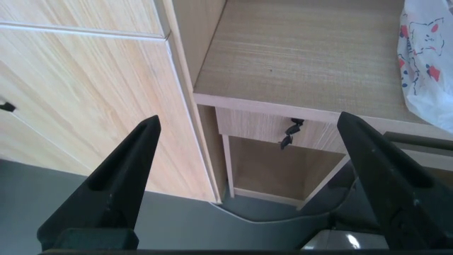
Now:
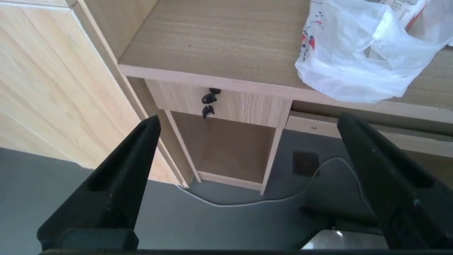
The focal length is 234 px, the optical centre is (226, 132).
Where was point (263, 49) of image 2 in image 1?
[354, 74]
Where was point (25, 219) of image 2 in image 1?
hidden
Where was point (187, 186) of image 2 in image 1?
[221, 202]
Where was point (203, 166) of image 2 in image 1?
[238, 182]
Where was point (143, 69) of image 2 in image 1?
[223, 99]
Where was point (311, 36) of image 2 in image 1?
[428, 65]
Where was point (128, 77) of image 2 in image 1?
[198, 105]
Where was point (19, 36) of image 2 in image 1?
[89, 66]
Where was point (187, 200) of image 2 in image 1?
[220, 216]
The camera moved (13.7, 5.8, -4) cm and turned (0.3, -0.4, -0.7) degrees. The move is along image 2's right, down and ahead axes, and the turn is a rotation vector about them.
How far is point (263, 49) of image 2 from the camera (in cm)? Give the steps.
Same point in image 1: (354, 74)
Lens distortion: small
Without the rotation = (354, 74) rotated by (-0.3, 0.4, 0.7) degrees = (357, 77)
Disparity in x = 357 - 263 = 94 px
Pixels from centre = 357 - 226 = 131 px
Depth = (focal length * move right - pixels from centre * move ahead) / disparity = (234 * 13.7 - 131 * (-4)) / 94 = (3205.8 - (-524)) / 94 = 3729.8 / 94 = 39.7 cm
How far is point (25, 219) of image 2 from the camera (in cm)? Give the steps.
Same point in image 1: hidden, so can't triangulate
Depth ~ 89.2 cm
